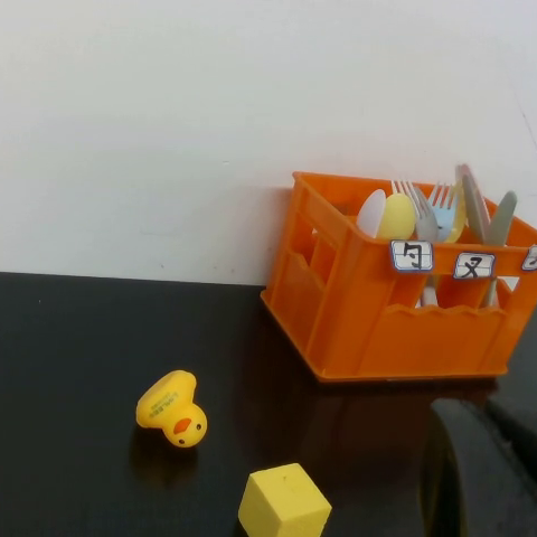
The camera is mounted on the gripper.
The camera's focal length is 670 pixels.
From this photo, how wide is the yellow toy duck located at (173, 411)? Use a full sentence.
The real-world width of the yellow toy duck located at (173, 411) is close to 1.8 in.

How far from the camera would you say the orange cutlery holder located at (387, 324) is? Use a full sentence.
The depth of the orange cutlery holder located at (387, 324) is 21.7 in.

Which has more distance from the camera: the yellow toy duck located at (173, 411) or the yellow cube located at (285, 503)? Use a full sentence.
Of the yellow cube located at (285, 503) and the yellow toy duck located at (173, 411), the more remote from the camera is the yellow toy duck.

